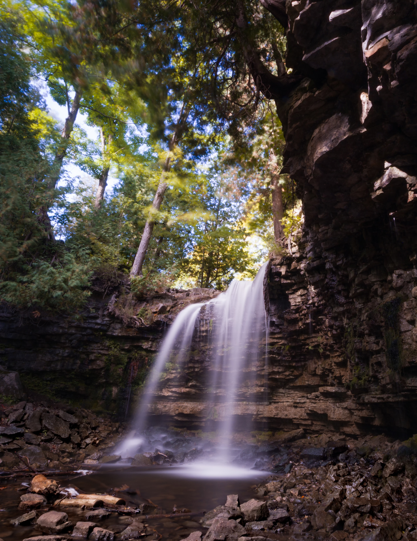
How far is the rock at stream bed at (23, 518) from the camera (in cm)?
440.6
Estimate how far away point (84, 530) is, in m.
4.180
